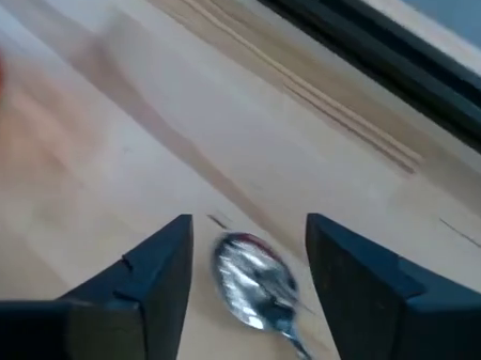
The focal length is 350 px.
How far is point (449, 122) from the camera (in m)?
0.162
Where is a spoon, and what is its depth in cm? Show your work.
Position in the image: (253, 276)
Endpoints: (233, 314), (295, 283)
Size in pixels = √((295 − 233)² + (314 − 283)²) = 69 px
Physical size ≈ 3.2 cm
Depth = focal length × physical size / size in pixels = 350 × 3.2 / 69 = 16.2 cm
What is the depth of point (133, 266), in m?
0.070
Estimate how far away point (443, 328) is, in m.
0.050
